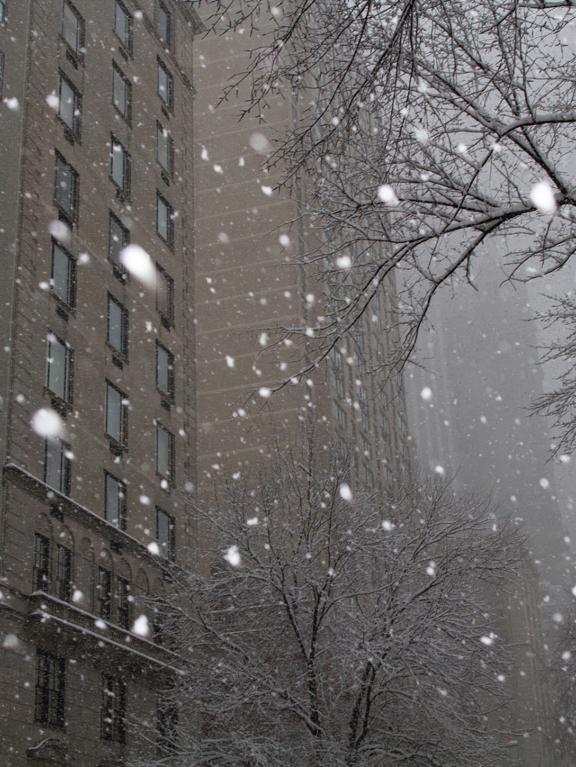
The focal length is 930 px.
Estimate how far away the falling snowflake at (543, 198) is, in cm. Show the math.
Edges: (543, 182), (543, 213)
Actual span ≈ 27.9 cm
Span in the image = 213 − 182 = 31 px
Depth = focal length × actual span ÷ span in the image = 930 × 27.9 ÷ 31 = 837.0 cm
